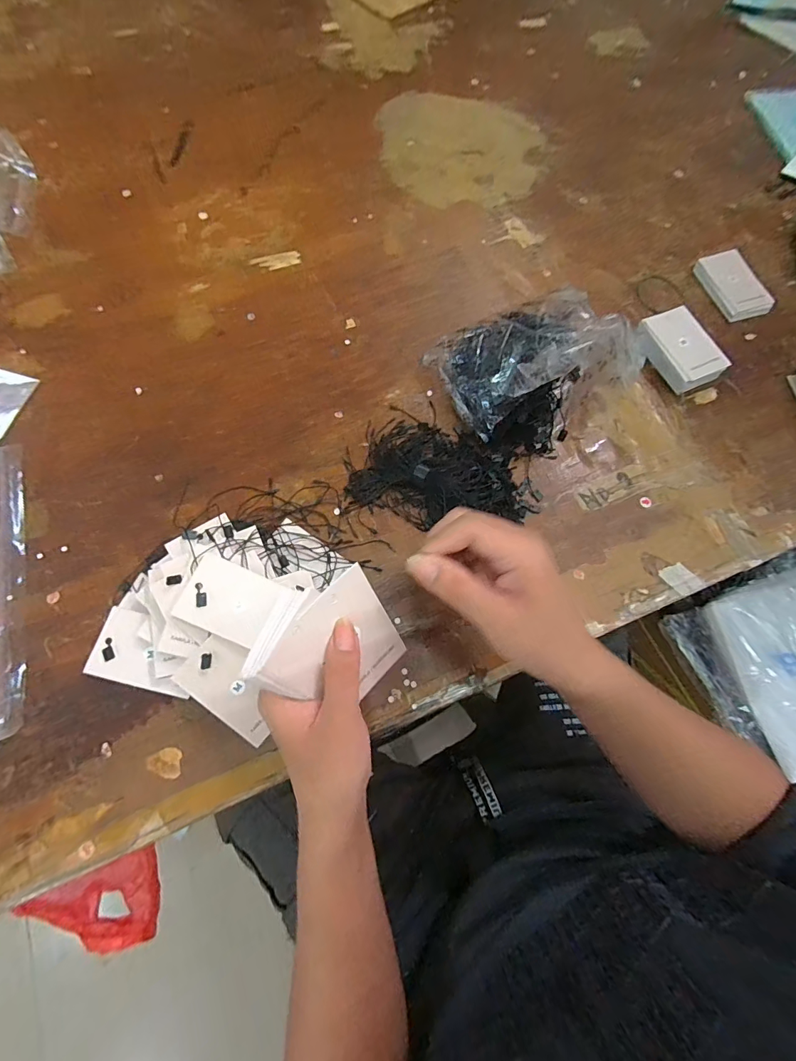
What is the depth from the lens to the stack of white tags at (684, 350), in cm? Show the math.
Edges: (652, 316), (709, 385)
Real size across the line of sight ≈ 9.2 cm
Size in pixels = √((709 - 652)² + (385 - 316)²) = 89 px
Focal length ≈ 420 px
Depth = focal length × real size / size in pixels = 420 × 9.2 / 89 = 43.4 cm
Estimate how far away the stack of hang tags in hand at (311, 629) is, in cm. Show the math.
Edges: (243, 677), (378, 600)
Real size across the line of sight ≈ 9.5 cm
Size in pixels = √((378 - 243)² + (677 - 600)²) = 155 px
Depth = focal length × real size / size in pixels = 420 × 9.5 / 155 = 25.7 cm
